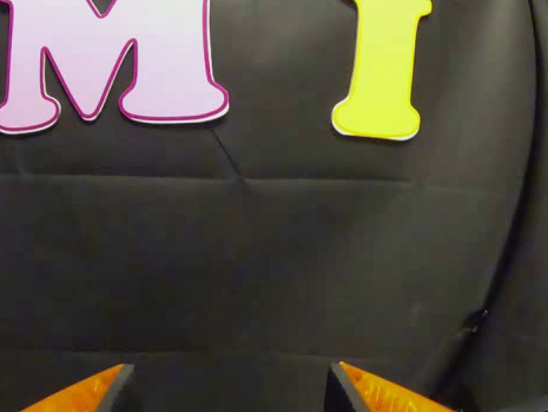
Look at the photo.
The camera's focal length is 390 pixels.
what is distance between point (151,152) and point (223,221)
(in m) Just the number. 0.180
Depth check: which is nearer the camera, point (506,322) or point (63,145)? point (63,145)
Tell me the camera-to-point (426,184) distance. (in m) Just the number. 0.700
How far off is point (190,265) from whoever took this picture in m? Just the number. 0.664
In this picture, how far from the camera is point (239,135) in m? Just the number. 0.624
